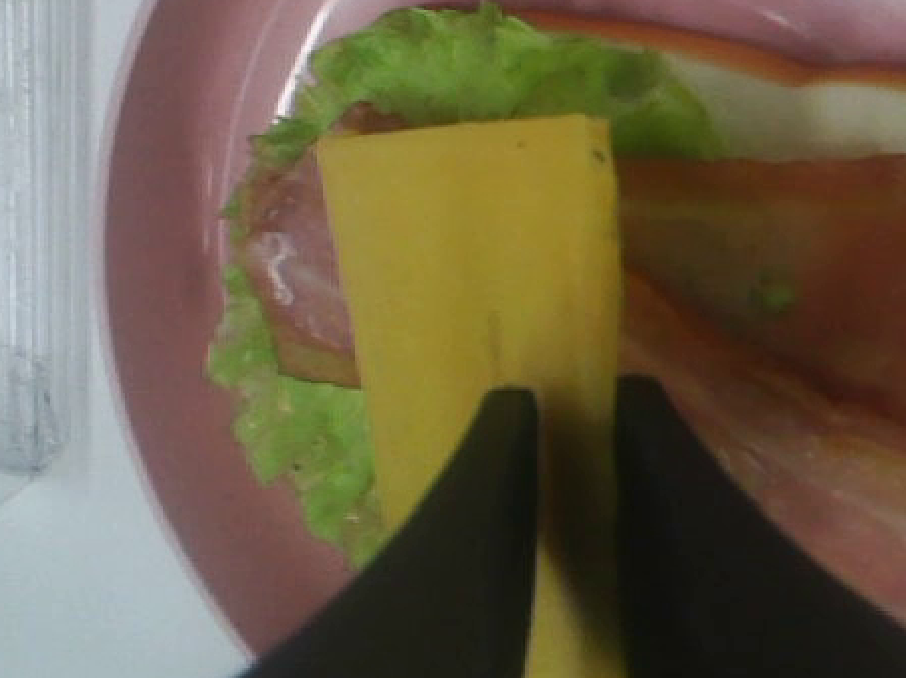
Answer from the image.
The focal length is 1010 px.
From the wrist cam's point of view, where is the lettuce at (424, 65) relative to the gripper's aim, horizontally and vertically? 2.1 cm to the left / 3.0 cm up
Give the depth of the lettuce at (424, 65) relative to the camera. roughly 17.9 cm
